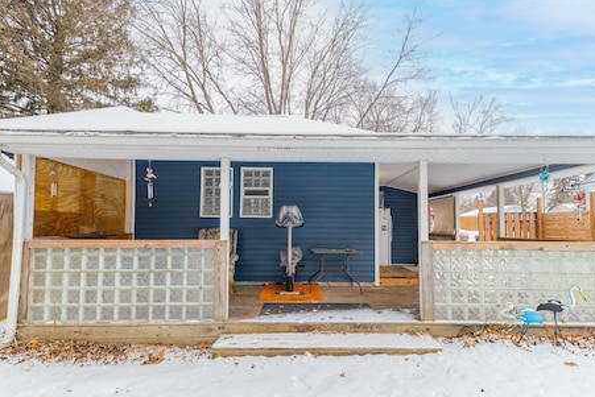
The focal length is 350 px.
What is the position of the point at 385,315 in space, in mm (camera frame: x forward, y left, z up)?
(4457, -1141, -1518)

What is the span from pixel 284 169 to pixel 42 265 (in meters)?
4.16

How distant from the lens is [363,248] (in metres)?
6.93

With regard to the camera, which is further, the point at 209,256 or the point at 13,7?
the point at 13,7

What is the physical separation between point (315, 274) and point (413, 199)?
382 cm

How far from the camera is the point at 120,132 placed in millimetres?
3950

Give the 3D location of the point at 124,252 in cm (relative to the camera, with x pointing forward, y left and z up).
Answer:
(428, 207, -66)

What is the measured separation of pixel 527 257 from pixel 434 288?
3.99 feet

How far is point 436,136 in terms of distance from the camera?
4116 mm

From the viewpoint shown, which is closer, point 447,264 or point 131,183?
point 447,264

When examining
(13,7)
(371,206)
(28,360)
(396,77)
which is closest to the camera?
(28,360)

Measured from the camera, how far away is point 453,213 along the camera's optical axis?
364 inches

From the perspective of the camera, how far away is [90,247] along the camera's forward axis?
4263 mm

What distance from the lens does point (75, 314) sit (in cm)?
423

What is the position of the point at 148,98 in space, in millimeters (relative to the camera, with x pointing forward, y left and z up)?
(13567, 5566, 3720)

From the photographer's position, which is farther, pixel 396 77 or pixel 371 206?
pixel 396 77

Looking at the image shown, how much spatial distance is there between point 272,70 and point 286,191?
9.71m

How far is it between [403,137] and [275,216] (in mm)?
3469

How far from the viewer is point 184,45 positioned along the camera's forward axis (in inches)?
579

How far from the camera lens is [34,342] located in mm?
4070

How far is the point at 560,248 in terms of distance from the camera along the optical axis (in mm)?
4270

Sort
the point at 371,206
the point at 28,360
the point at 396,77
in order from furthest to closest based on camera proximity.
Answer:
the point at 396,77
the point at 371,206
the point at 28,360

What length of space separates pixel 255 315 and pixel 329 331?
3.28 feet
